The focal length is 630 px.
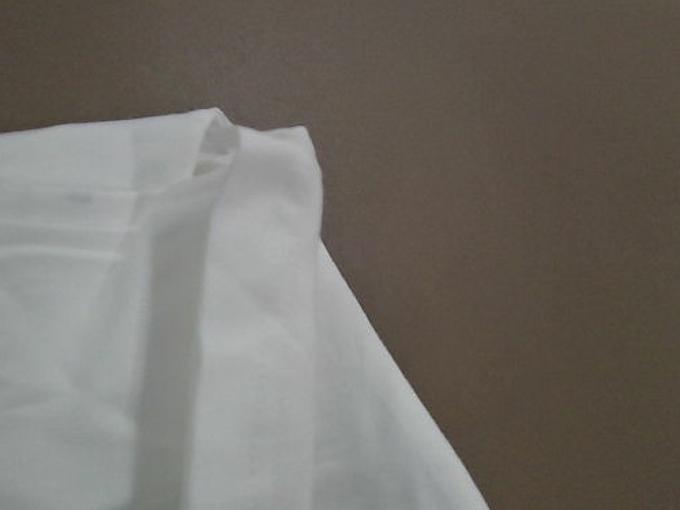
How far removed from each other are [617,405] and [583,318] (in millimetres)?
34

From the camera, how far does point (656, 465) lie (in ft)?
0.752

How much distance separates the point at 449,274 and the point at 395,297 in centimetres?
2.5

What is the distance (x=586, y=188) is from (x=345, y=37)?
4.78 inches

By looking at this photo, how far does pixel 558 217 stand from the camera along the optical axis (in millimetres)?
259

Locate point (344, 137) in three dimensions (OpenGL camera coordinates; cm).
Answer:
(0.1, 4.3, -23.2)

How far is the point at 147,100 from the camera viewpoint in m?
0.206

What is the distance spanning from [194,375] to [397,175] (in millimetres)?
106

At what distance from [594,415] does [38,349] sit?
18.5cm

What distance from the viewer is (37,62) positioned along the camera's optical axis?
0.196 metres

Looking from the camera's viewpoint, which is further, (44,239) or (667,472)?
(667,472)

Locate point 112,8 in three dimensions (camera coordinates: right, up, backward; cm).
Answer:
(-7.7, 8.4, -21.4)

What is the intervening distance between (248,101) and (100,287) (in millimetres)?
85

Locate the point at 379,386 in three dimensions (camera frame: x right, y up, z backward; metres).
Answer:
(0.012, -0.041, -0.198)

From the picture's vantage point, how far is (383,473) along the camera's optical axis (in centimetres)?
18.7

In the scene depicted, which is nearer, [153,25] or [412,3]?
[153,25]

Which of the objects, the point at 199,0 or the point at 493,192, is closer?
the point at 199,0

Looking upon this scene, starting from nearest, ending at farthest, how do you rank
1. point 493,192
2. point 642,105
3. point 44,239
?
point 44,239 → point 493,192 → point 642,105

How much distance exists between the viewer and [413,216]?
23.0 cm

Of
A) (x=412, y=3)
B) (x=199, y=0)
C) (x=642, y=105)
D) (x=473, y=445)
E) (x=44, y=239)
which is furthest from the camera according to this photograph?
(x=642, y=105)

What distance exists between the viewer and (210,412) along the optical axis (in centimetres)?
17.5

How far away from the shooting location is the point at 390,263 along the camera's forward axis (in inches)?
8.60

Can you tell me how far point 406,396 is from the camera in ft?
0.658
